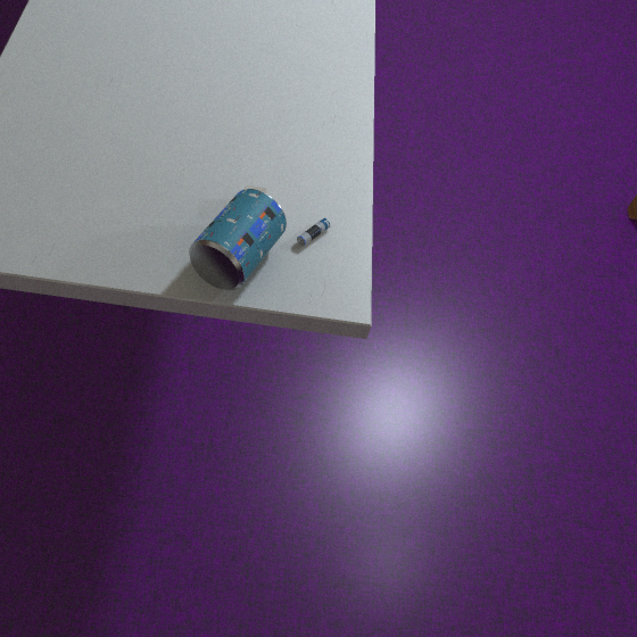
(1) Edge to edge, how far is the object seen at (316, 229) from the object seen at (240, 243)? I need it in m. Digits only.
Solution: 0.025
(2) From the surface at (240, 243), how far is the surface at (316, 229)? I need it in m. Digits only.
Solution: 0.143
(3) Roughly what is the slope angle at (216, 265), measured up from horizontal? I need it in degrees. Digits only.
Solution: 90
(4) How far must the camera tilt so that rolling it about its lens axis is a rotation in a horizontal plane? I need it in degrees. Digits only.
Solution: 38
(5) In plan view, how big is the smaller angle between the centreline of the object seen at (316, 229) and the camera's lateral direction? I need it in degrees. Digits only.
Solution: 49
